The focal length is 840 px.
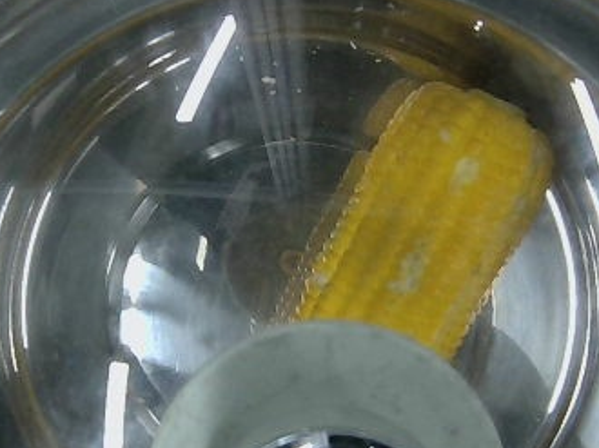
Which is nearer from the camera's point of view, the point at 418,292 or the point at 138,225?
the point at 418,292

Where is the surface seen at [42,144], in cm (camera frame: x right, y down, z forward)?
(-7.1, -2.2, 23.2)

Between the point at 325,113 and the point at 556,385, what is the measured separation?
11.6 cm

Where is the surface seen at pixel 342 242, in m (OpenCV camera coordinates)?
(0.012, 0.005, 0.247)

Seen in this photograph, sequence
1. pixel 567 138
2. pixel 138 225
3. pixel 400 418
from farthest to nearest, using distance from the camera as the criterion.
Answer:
pixel 138 225 > pixel 567 138 > pixel 400 418

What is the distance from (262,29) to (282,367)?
0.106 meters

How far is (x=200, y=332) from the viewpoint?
0.300 m

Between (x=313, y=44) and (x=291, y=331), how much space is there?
0.111m

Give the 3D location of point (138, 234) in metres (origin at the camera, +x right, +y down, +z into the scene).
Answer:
(-0.057, 0.004, 0.293)

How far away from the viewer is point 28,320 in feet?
0.866

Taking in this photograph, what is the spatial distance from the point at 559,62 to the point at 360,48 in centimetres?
5.9

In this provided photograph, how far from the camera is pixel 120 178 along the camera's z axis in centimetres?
27.7

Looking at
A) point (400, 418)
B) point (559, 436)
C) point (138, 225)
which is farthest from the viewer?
point (138, 225)

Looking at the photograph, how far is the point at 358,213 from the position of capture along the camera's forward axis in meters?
0.246

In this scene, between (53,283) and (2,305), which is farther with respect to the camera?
(53,283)

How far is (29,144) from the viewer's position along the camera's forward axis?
0.737 feet

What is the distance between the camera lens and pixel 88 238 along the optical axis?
28.1 cm

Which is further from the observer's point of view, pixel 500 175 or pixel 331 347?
pixel 500 175

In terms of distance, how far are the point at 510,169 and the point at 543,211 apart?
36mm

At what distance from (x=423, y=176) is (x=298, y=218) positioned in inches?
2.93

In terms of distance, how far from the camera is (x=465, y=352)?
11.35 inches

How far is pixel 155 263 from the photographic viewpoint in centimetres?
29.8

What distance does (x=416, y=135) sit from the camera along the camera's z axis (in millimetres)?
239
